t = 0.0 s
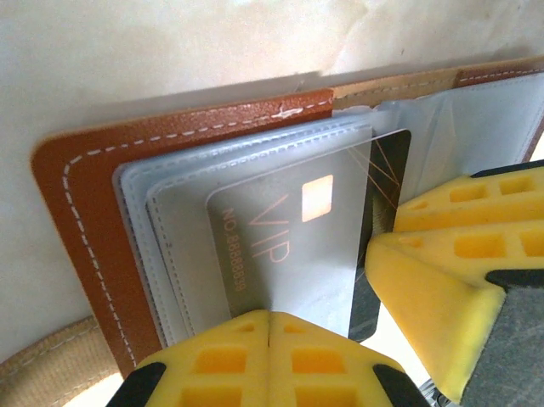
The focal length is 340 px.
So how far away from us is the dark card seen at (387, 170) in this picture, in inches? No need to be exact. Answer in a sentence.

Looking through the camera, the dark card seen at (387, 170) is about 4 in away.

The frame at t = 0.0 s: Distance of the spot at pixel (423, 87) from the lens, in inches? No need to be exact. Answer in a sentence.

The distance from the camera to the spot at pixel (423, 87) is 4 in.

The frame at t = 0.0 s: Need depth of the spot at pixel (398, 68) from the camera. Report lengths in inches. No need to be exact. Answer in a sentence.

The distance from the camera to the spot at pixel (398, 68) comes out to 3 in.

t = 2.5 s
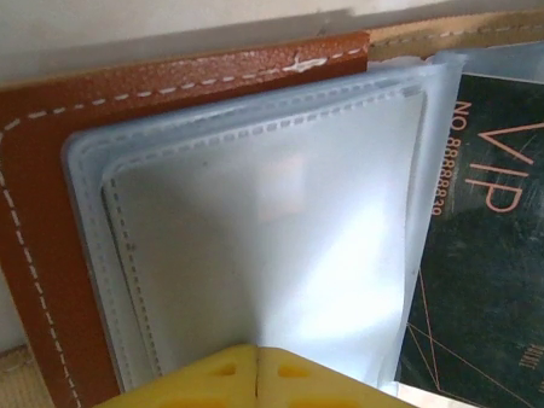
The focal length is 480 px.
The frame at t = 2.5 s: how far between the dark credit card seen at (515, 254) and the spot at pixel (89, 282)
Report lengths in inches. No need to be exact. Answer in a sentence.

The straight-line distance between the dark credit card seen at (515, 254) and the spot at pixel (89, 282) is 3 in.

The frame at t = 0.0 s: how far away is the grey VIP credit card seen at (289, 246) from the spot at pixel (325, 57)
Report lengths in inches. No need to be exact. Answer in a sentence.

The segment joining the spot at pixel (325, 57) and the grey VIP credit card seen at (289, 246) has a length of 2 in.

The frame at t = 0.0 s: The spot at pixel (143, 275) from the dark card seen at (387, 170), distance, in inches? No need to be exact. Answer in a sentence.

The actual distance between the spot at pixel (143, 275) and the dark card seen at (387, 170) is close to 3 in.

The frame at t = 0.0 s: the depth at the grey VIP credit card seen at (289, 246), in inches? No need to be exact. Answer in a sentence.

The distance between the lens and the grey VIP credit card seen at (289, 246) is 3 in.

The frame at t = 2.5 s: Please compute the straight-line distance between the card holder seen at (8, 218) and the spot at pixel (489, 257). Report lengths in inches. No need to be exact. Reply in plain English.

Straight-line distance, the card holder seen at (8, 218) to the spot at pixel (489, 257): 3 in.

